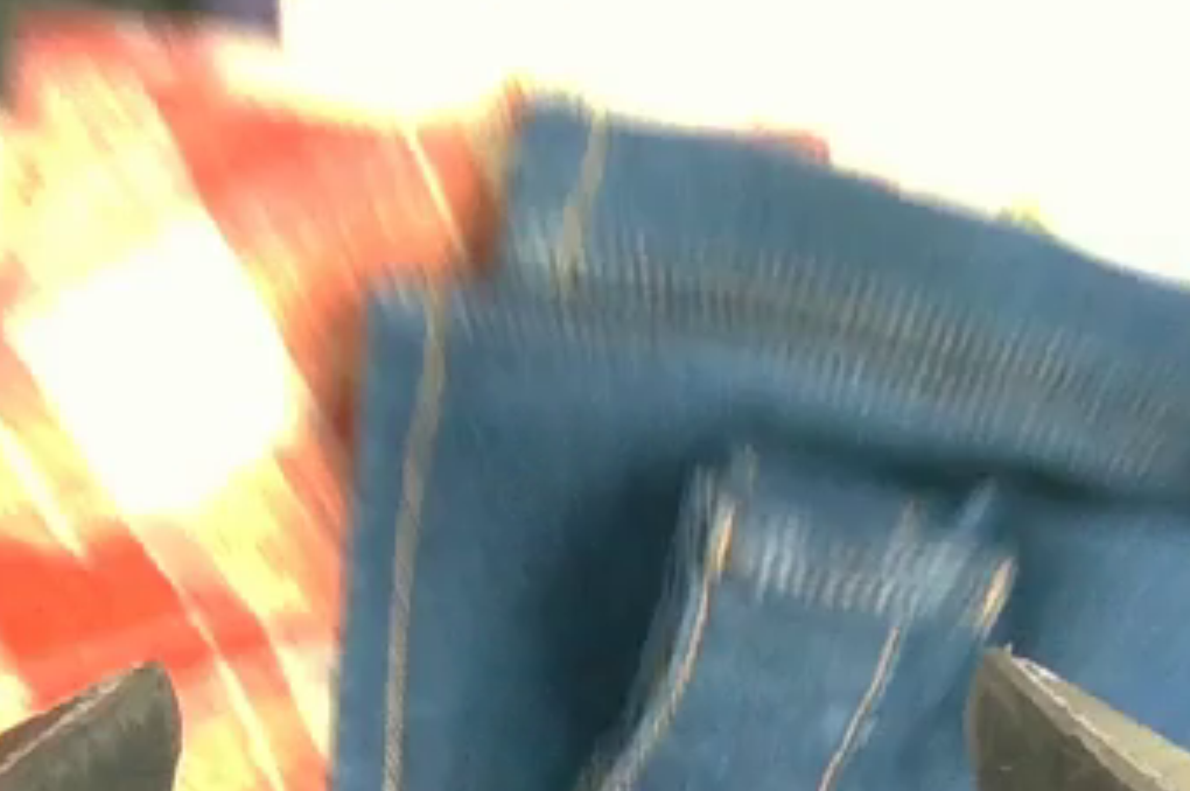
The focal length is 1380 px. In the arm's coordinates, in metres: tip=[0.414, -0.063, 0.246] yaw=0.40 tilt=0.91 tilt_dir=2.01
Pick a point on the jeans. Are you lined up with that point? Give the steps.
Jeans: pixel (845, 729)
Going straight down, the gripper lands at: (607, 634)
Gap right in the image: about 0.043 m
Gap up in the image: about -0.016 m
Image right, in the arm's axes = (cos(yaw), sin(yaw)) = (cos(0.40), sin(0.40)) = (0.921, 0.389)
Image up, in the arm's axes = (-sin(yaw), cos(yaw)) = (-0.389, 0.921)
Move = gap right * image right + gap up * image up = 0.043 * (0.921, 0.389) + (-0.016) * (-0.389, 0.921) = (0.046, 0.002) m
Goal = tip + move = (0.414, -0.063) + (0.046, 0.002) = (0.460, -0.061) m
Length of the move = sqrt(0.046^2 + 0.002^2) = 0.046 m
Lined up (within 0.02 m)? 0.046 >= 0.02, so no
